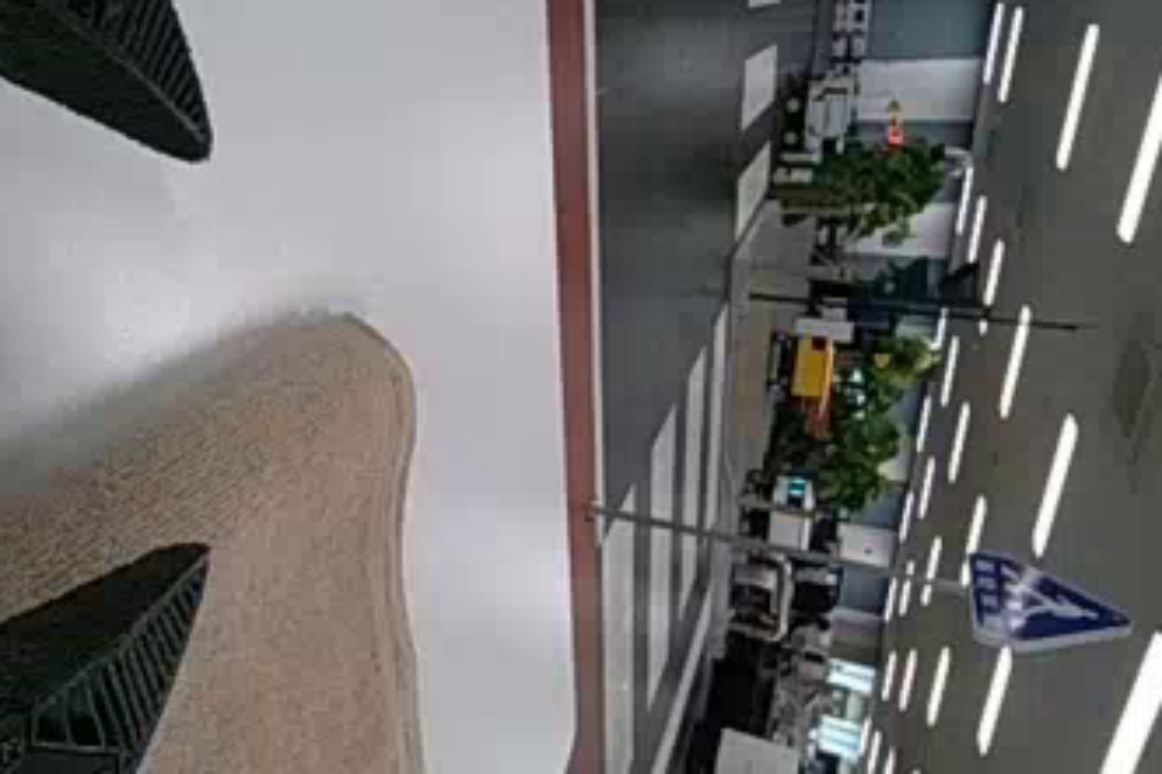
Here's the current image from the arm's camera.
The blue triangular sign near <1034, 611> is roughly 1.5 feet across.
